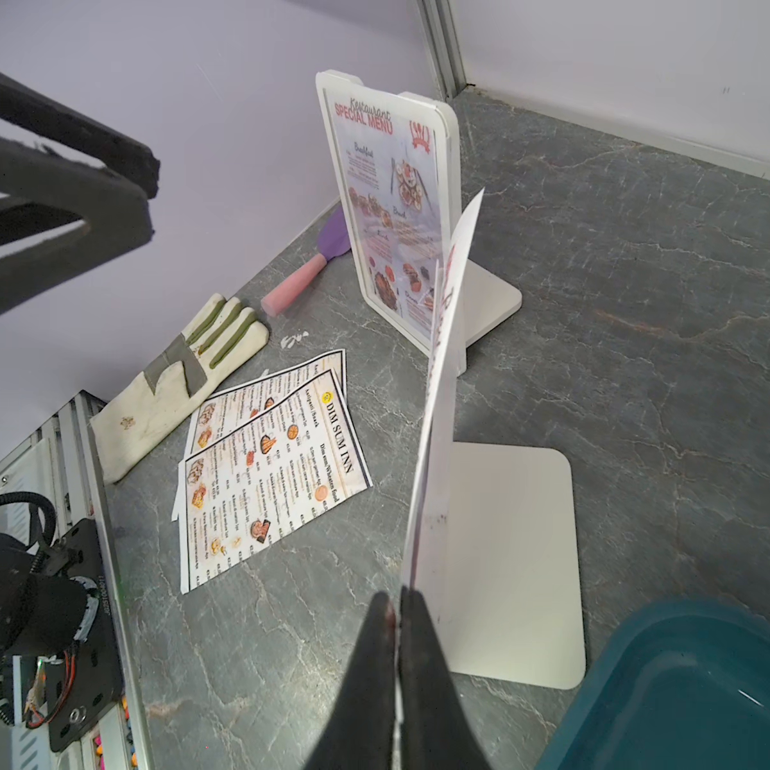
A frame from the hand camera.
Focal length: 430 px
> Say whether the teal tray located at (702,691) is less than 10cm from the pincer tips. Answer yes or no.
No
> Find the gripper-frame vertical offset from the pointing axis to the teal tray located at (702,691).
Down 17.3cm
